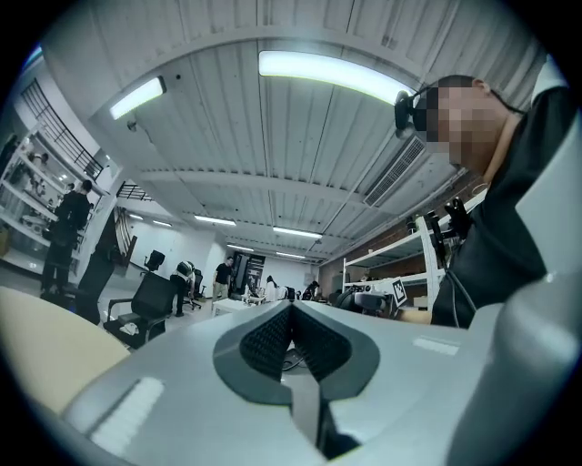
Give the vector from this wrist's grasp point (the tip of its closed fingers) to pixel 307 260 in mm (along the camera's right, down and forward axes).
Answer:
(681, 1063, 5309)

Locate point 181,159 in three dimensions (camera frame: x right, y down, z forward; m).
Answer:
(-2.005, -1.348, 1.958)

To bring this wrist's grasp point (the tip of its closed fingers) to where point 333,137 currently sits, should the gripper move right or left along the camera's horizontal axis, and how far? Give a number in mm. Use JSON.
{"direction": "right", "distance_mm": 505}

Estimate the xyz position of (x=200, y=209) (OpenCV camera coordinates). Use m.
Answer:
(-2.771, -0.714, 3.769)

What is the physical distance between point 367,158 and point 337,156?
41.2cm

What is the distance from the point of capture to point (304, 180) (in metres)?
2.20

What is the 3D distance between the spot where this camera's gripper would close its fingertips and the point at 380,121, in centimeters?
186.3

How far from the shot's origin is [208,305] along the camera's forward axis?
13.461 ft

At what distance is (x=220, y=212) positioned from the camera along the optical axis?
12.388 ft

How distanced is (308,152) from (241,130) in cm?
92.9

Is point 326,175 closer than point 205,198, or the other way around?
point 326,175

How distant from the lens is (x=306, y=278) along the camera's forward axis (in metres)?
5.18

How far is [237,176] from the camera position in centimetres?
220.0

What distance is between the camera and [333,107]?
43.04 inches

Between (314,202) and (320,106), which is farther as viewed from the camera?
(314,202)

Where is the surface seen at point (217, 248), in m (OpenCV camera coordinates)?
(-2.839, 0.624, 4.988)

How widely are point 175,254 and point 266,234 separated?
12.219 ft

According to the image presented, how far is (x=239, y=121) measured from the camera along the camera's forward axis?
135.0 cm

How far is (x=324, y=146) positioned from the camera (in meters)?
1.56

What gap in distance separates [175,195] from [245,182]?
264.8cm

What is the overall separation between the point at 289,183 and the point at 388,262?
2.34m

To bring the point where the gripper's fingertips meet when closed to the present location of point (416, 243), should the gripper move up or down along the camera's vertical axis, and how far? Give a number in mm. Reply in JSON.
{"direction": "down", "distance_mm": 71}

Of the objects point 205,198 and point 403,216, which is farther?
point 205,198

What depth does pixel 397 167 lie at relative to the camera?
4.319 ft

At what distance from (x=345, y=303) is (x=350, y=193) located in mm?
2015

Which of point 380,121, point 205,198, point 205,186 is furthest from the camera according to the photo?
point 205,198

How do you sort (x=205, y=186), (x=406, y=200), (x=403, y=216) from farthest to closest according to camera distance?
(x=205, y=186) → (x=403, y=216) → (x=406, y=200)
